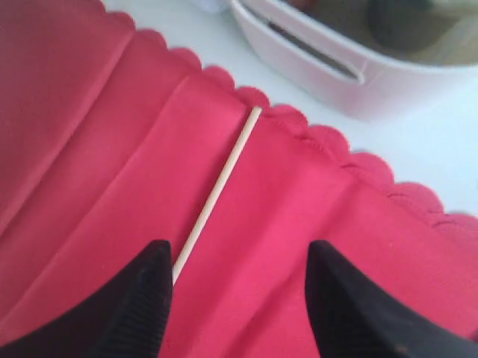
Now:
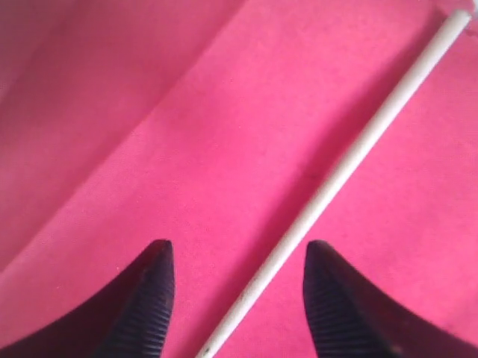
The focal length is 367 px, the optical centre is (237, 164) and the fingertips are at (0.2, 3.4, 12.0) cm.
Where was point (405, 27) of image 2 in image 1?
[235, 117]
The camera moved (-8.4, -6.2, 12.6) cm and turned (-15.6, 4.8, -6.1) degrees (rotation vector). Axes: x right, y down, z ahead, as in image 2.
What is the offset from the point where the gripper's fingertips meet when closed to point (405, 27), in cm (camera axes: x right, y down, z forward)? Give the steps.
Match in image 1: (235, 117)
Lens distortion: small
Corrected for the turn = (235, 117) rotated by (15.6, -4.8, 6.1) degrees = (214, 7)
Disparity in x = 214 - 405 = -191 px
Pixels from centre = 214 - 237 = -23 px
Depth = (focal length * move right - pixels from centre * move ahead) / disparity = (367 * (-8.4) - (-23) * 12.6) / (-191) = (-3082.8 - (-289.8)) / (-191) = -2793 / (-191) = 14.6 cm
Right of the camera = (x - centre x) * depth / focal length = (405 - 237) * 14.6 / 367 = 6.7 cm
Down from the camera = (y - centre y) * depth / focal length = (27 - 164) * 14.6 / 367 = -5.5 cm
From the fingertips = (right, down, depth) - fingertips = (6.7, -5.5, 14.6) - (0.2, 3.4, 12.0) = (6.5, -8.9, 2.6) cm
Would closing now pinch that exact spot? no
